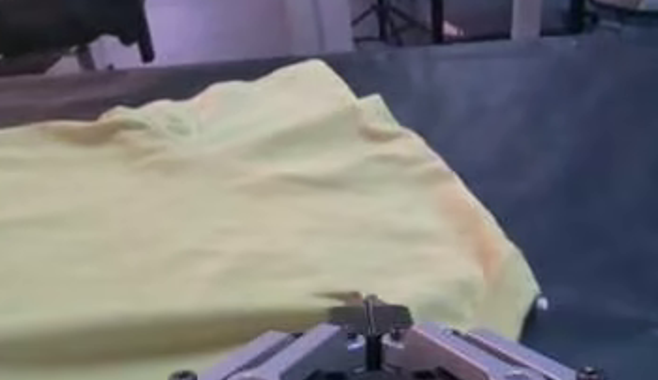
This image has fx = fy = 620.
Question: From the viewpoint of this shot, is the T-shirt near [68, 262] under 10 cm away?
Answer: nope

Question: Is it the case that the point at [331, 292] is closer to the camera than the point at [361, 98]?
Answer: yep

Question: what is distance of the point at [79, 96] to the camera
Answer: 50.2 cm, roughly.

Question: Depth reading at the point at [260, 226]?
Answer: I'd say 33.4 cm.

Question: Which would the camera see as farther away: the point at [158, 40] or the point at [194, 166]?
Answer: I'd go with the point at [158, 40].

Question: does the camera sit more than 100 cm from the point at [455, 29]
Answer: yep

